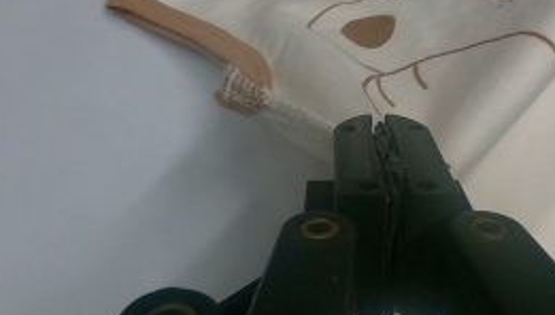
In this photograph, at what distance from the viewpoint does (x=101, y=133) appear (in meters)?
0.202

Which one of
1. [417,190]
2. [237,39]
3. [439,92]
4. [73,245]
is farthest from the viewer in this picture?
[237,39]

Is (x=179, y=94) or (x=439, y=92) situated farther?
(x=179, y=94)

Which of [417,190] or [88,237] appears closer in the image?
[417,190]

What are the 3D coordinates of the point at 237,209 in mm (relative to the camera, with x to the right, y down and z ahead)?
(-15, 20, 182)

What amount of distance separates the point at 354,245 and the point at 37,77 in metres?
0.196

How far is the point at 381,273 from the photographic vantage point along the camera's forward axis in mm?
82

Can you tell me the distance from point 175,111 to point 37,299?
0.085m

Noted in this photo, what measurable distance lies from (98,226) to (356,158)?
0.128m

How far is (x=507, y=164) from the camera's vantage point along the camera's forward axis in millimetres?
174

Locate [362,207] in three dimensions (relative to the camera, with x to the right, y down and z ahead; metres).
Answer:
(0.015, 0.009, 0.080)

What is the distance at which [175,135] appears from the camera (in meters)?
0.198

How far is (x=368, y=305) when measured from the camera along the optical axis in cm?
8.2

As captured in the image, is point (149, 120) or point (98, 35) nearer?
point (149, 120)

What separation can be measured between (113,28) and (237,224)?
4.51 inches

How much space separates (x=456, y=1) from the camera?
7.42 inches

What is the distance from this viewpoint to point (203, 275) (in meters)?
0.173

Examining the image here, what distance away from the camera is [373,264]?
81 mm

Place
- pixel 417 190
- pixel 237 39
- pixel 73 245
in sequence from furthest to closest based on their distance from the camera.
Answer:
pixel 237 39, pixel 73 245, pixel 417 190

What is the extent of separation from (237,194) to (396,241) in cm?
10.9

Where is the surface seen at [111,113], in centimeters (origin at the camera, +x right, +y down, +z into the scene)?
(-7.0, -1.9, 20.6)

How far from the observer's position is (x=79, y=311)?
0.174 metres

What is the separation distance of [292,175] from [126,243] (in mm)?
67
